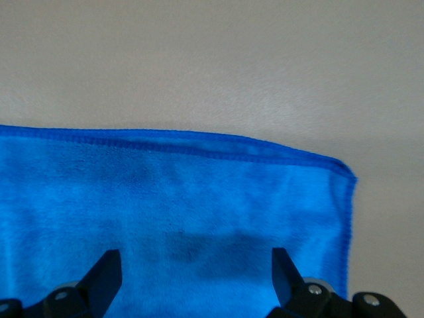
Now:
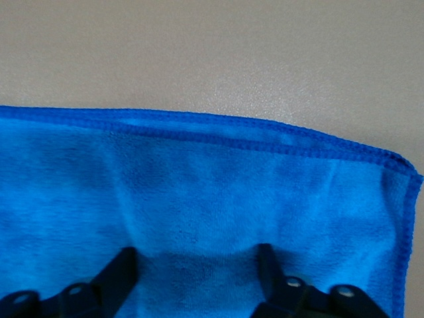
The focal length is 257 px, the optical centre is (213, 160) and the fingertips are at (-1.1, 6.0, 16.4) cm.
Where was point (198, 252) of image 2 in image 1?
[185, 240]
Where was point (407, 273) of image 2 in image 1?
[349, 253]
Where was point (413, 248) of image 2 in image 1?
[353, 234]
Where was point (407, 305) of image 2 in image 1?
[349, 279]
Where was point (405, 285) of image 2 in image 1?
[348, 264]
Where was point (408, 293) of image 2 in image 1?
[350, 270]
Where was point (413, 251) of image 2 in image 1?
[352, 236]
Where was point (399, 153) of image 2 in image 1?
[341, 159]
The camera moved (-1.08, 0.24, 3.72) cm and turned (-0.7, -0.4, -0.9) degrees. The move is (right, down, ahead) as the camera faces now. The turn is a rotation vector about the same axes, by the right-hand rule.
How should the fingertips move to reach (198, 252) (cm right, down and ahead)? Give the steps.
Match in image 1: (185, 240)
Lens distortion: small
Without the rotation = (185, 240) rotated by (0.7, 0.4, 0.9) degrees = (186, 236)
Shift in y = 236 − 252 = -16 px
Pixels from centre = 236 − 160 = 76 px
Depth = (focal length × move down − pixels from centre × move ahead) ÷ shift = (257 × 0.24 − 76 × 3.72) ÷ (-16) = (61.68 − 282.72) ÷ (-16) = -221.04 ÷ (-16) = 13.8 cm
Right of the camera = (x − centre x) × depth ÷ focal length = (198 − 213) × 13.8 ÷ 257 = -0.8 cm
Down from the camera = (y − centre y) × depth ÷ focal length = (252 − 160) × 13.8 ÷ 257 = 4.9 cm
From the fingertips = (right, down, depth) − fingertips = (-0.8, 4.9, 13.8) − (-1.1, 6.0, 16.4) = (0.3, -1.1, -2.6) cm
Between the fingers? maybe
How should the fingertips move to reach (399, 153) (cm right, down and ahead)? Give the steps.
Match in image 1: (341, 159)
Lens distortion: small
Without the rotation = (341, 159) rotated by (0.7, 0.4, 0.9) degrees = (343, 158)
Shift in x = 343 − 399 = -56 px
Pixels from centre = 343 − 213 = 130 px
Depth = (focal length × move right − pixels from centre × move ahead) ÷ shift = (257 × (-1.08) − 130 × 3.72) ÷ (-56) = (-277.56 − 483.6) ÷ (-56) = -761.16 ÷ (-56) = 13.6 cm
Right of the camera = (x − centre x) × depth ÷ focal length = (399 − 213) × 13.6 ÷ 257 = 9.8 cm
Down from the camera = (y − centre y) × depth ÷ focal length = (153 − 160) × 13.6 ÷ 257 = -0.4 cm
From the fingertips = (right, down, depth) − fingertips = (9.8, -0.4, 13.6) − (-1.1, 6.0, 16.4) = (10.9, -6.4, -2.8) cm
Between the fingers? no
